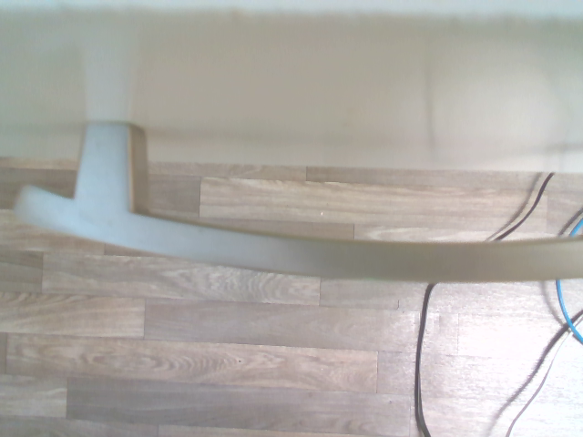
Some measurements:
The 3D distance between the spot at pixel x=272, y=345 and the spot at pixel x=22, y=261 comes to 41.9 cm.
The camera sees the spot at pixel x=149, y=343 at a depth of 87.5 cm.
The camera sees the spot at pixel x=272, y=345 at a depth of 86.8 cm.
